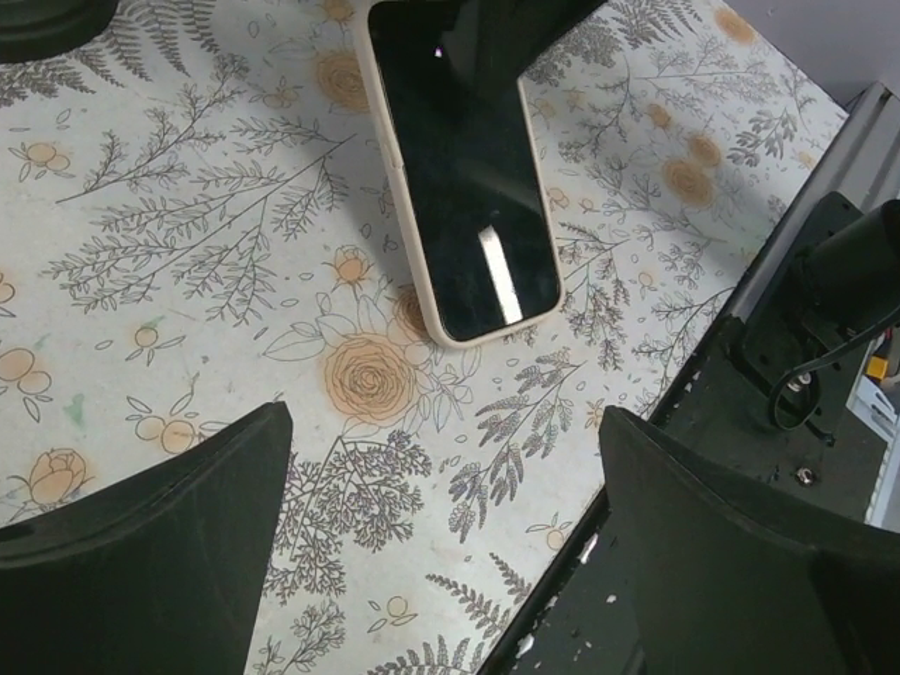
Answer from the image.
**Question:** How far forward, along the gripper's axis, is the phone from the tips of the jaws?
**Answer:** 0.152 m

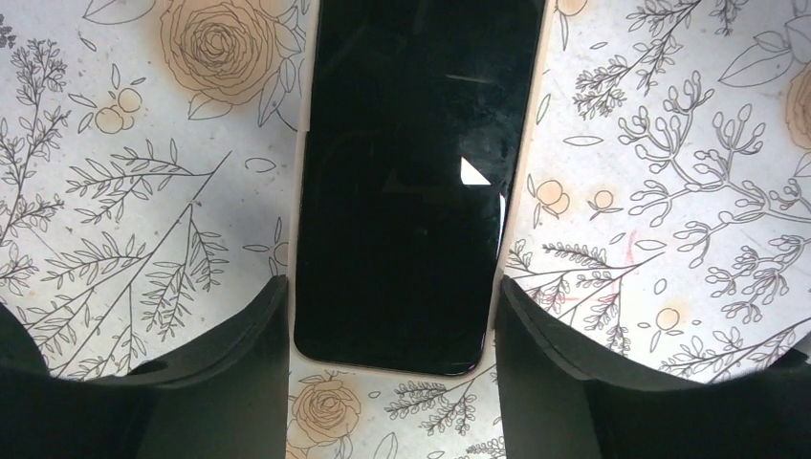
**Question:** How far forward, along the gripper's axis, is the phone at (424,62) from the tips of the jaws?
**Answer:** 0.033 m

